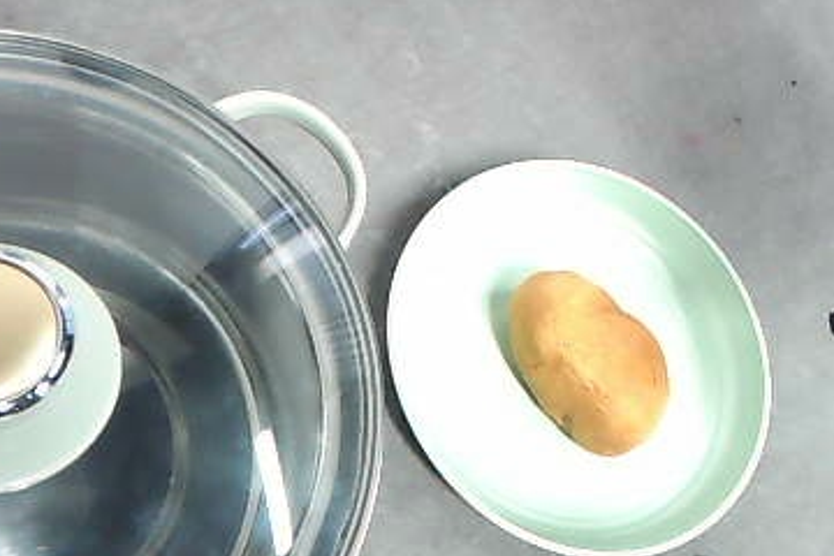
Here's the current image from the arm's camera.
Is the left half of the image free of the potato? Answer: yes
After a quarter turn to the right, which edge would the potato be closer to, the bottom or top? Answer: bottom
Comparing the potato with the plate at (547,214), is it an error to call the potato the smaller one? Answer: no
